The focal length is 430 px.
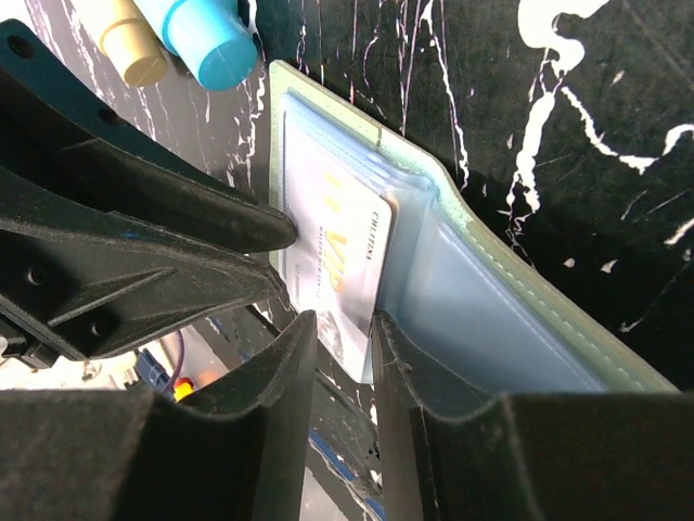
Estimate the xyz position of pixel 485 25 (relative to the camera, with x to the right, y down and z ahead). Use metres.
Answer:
(0.030, -0.052, 0.092)

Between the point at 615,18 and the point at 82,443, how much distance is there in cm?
9.7

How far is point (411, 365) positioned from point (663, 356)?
2.08 inches

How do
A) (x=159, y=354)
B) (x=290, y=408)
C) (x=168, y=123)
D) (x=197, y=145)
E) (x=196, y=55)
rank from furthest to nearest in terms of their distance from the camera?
(x=159, y=354)
(x=168, y=123)
(x=197, y=145)
(x=196, y=55)
(x=290, y=408)

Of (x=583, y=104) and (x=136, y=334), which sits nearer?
(x=583, y=104)

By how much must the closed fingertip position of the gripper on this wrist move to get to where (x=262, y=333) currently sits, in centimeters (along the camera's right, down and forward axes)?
(-5.8, 2.9, 15.2)

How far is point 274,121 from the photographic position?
0.170 meters

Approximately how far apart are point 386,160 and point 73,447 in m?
0.107

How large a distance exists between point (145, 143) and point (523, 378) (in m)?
0.151

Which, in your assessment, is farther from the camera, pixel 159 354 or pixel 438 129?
pixel 159 354

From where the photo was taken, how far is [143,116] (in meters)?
0.313

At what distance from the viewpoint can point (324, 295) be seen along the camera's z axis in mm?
167

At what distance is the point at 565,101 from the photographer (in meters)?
0.085

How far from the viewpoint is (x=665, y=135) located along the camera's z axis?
0.243 ft

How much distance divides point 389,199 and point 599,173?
1.99 inches

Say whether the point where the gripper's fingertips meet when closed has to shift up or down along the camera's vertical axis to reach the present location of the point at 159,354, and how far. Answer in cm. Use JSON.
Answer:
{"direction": "down", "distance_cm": 14.2}

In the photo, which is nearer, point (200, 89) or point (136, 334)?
point (136, 334)

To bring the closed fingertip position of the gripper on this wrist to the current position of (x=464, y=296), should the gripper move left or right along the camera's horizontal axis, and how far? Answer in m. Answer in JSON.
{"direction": "right", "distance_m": 0.034}

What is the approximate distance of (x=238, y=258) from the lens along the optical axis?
143mm

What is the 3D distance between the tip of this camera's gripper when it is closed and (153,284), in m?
0.069

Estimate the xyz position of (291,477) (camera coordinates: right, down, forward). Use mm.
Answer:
(-11, 42, 83)

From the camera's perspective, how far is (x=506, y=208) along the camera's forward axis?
4.13 inches

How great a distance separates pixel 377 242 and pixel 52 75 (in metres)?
0.129

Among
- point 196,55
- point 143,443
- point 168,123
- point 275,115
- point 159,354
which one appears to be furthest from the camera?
point 159,354

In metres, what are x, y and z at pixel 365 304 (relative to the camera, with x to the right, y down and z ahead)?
(0.006, 0.014, 0.146)

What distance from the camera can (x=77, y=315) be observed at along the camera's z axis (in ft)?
0.488

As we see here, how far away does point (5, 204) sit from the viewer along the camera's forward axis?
0.119 m
